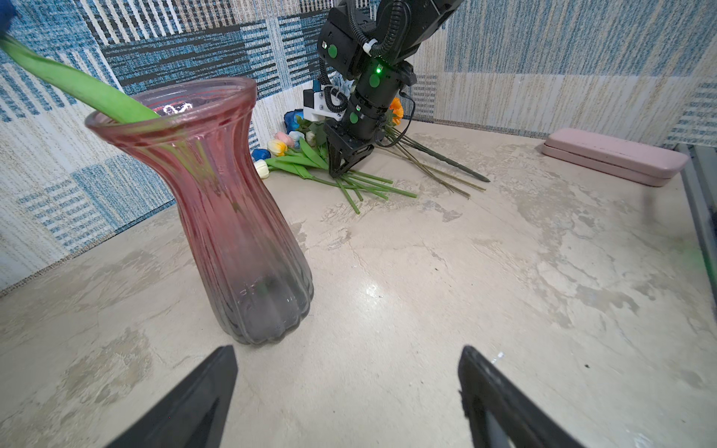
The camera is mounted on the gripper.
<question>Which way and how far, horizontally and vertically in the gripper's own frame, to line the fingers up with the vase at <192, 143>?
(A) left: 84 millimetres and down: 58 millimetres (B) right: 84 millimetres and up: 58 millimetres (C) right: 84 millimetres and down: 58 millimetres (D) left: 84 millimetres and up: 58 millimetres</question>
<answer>(D) left: 84 millimetres and up: 58 millimetres</answer>
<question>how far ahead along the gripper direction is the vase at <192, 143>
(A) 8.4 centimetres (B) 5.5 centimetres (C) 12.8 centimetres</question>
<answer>(A) 8.4 centimetres</answer>
